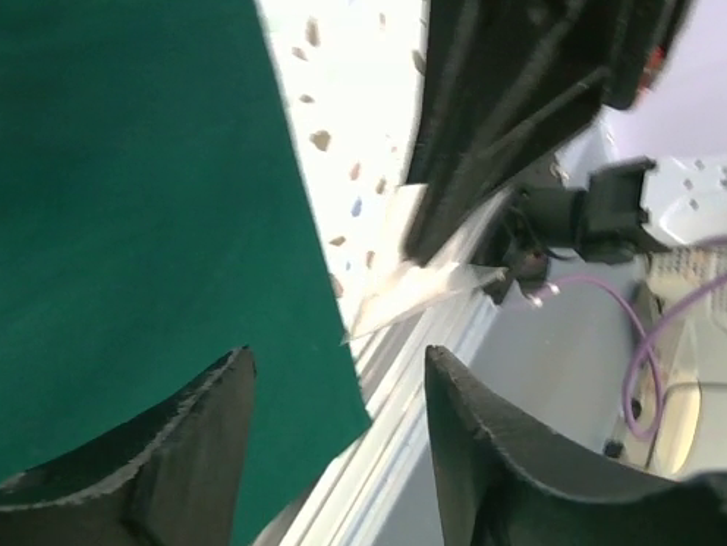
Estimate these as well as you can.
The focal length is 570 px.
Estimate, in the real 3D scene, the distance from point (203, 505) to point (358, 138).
~0.339 metres.
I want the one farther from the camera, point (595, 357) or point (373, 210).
Point (595, 357).
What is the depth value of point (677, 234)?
~0.462 metres.
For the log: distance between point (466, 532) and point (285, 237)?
~0.284 metres.
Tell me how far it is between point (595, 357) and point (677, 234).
~0.391 metres.
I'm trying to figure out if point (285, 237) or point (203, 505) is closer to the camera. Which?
Point (203, 505).
